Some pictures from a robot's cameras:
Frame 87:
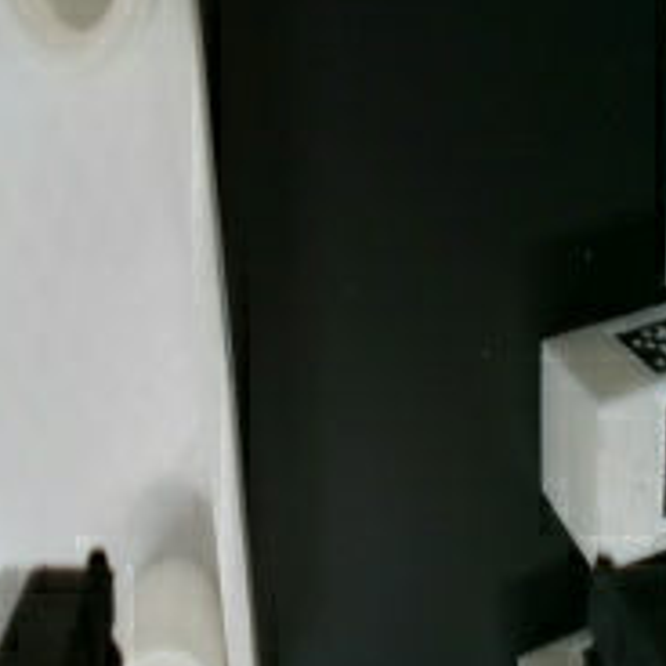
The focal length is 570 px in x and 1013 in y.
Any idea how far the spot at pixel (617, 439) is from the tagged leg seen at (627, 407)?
~0.6 centimeters
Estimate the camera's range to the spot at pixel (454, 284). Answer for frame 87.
~17.5 centimeters
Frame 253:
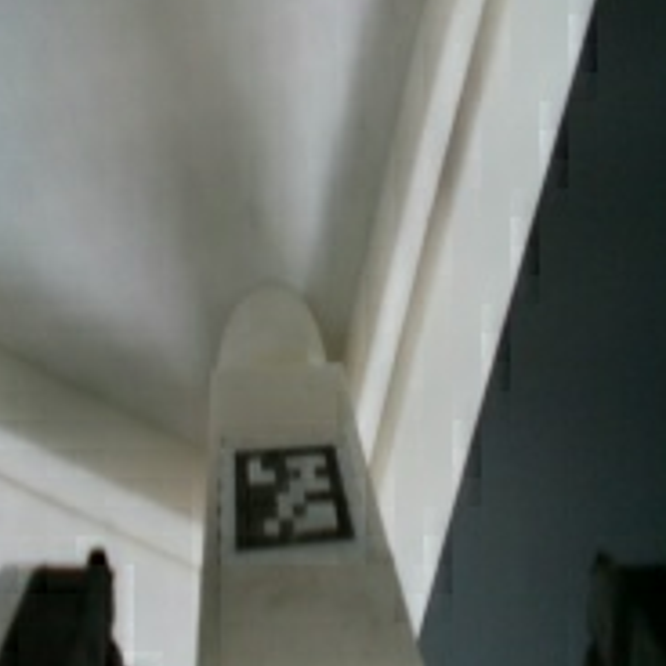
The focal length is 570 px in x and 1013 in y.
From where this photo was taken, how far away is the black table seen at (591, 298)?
~18.2 centimeters
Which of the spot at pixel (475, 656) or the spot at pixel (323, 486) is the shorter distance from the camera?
the spot at pixel (323, 486)
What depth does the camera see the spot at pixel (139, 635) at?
~14.4 centimeters
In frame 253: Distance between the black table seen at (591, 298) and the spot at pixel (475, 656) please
~7.7 centimeters
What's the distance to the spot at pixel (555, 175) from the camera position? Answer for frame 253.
~17.3 centimeters
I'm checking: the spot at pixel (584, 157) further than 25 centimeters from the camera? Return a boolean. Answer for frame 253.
false
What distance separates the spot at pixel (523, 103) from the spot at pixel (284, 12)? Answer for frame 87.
~7.1 centimeters
